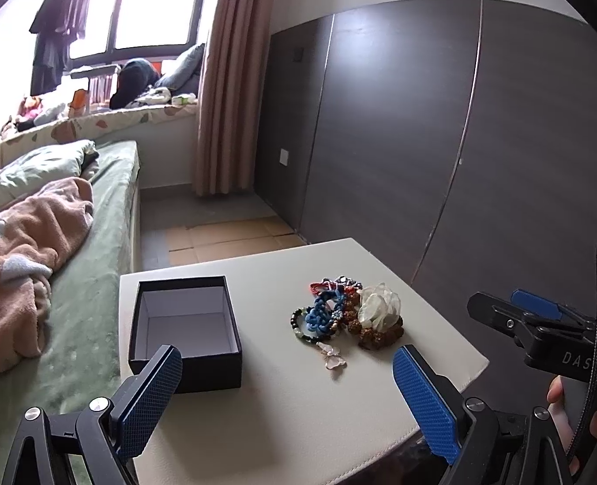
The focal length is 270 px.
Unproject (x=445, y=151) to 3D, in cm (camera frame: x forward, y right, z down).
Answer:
(67.4, 42.5, -27.4)

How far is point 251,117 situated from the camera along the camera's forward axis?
5.337 feet

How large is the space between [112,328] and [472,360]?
0.489 m

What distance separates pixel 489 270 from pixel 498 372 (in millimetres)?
297

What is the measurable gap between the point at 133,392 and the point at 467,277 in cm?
79.9

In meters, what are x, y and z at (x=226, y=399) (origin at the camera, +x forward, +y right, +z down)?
(0.229, -0.070, 0.153)

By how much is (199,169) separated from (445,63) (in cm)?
146.1

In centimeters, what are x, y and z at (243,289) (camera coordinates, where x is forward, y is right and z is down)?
(38.2, -7.9, 6.8)

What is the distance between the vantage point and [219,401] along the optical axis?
0.225 meters

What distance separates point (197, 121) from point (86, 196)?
1.134m

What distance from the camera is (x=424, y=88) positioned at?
0.683 meters

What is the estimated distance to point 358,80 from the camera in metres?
0.922

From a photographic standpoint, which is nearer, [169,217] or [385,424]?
[385,424]

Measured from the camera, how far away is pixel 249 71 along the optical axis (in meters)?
1.444

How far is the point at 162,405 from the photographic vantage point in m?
0.077

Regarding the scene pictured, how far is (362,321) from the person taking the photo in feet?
1.079

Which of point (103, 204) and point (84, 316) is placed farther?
point (103, 204)

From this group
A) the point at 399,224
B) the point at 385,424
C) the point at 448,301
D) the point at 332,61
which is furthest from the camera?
the point at 332,61

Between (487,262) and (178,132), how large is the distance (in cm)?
176.2

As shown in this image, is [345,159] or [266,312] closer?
[266,312]

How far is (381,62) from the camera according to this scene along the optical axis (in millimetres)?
802

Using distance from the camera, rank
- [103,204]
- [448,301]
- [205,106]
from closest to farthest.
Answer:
1. [103,204]
2. [448,301]
3. [205,106]

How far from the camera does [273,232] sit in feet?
4.904
